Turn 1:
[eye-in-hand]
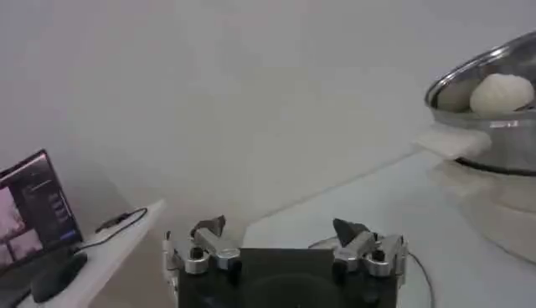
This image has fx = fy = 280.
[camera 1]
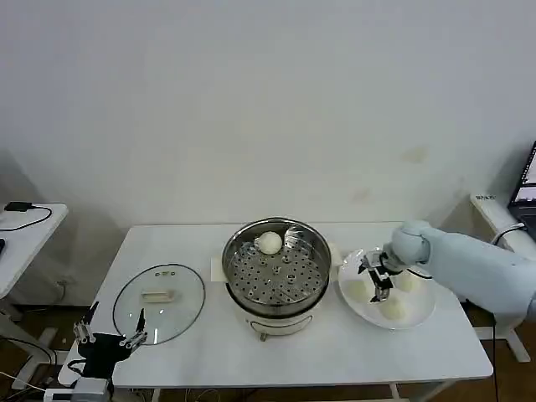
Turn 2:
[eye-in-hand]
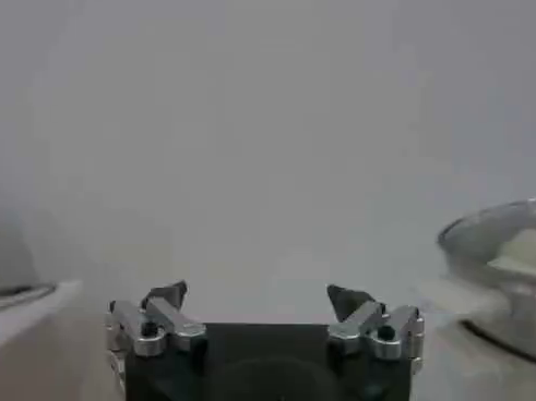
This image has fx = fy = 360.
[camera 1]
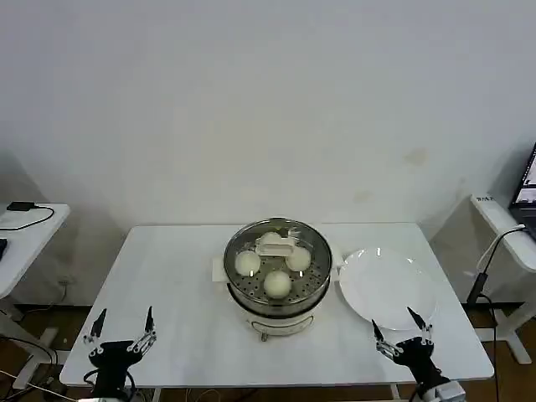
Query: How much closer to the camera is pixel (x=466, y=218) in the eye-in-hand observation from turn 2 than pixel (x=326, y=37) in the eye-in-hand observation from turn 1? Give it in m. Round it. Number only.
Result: 0.18
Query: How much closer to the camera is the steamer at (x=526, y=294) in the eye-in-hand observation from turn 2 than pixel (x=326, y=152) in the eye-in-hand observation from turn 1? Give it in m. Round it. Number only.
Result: 0.44
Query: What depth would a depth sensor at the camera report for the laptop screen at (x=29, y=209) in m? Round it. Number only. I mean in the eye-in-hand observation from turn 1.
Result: 0.71
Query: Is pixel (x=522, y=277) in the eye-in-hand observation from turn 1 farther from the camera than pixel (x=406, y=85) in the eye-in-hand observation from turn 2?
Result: No
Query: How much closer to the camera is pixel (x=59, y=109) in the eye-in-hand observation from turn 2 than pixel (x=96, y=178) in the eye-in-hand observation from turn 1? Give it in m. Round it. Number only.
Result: 0.15
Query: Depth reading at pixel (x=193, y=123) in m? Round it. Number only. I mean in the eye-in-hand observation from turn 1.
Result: 0.73
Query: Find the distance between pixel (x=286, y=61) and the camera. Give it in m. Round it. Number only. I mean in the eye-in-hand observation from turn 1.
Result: 0.66
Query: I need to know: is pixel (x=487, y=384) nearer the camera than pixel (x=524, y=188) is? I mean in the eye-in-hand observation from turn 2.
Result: Yes
